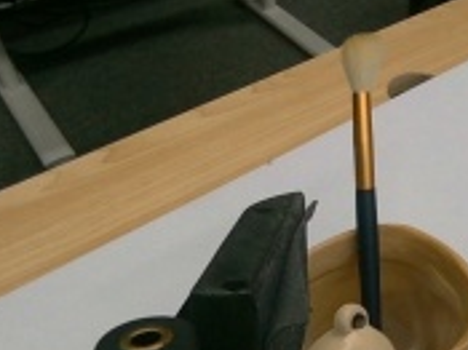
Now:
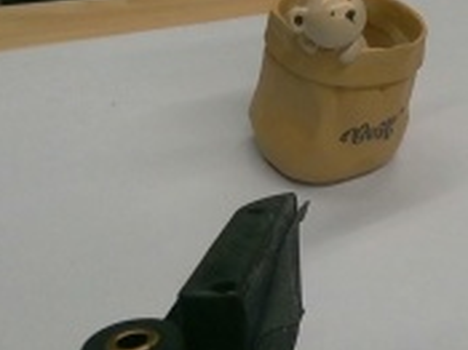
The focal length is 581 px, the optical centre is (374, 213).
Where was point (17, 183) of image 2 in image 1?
out of view
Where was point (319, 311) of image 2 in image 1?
out of view
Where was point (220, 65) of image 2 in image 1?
hidden
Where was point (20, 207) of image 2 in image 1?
out of view
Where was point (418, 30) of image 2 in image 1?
out of view
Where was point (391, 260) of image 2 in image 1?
out of view
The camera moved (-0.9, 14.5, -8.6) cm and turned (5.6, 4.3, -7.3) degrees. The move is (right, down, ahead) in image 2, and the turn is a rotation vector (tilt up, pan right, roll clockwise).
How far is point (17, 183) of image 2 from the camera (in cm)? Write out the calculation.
Match in image 1: out of view, so can't triangulate
Estimated depth ≈ 26.5 cm
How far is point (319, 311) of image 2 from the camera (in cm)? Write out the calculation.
Match in image 1: out of view, so can't triangulate
Estimated depth ≈ 24.5 cm
